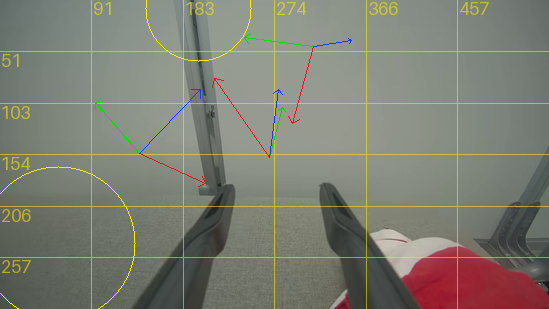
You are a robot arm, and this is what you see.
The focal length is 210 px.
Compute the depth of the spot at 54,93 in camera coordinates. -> Approx. 63.8 centimetres
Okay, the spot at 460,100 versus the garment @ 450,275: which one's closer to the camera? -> The garment @ 450,275
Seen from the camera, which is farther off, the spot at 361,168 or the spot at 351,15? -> The spot at 361,168
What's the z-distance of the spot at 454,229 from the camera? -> Approx. 35.1 centimetres
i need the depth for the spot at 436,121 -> Approx. 57.4 centimetres
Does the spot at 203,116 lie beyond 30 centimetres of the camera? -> Yes
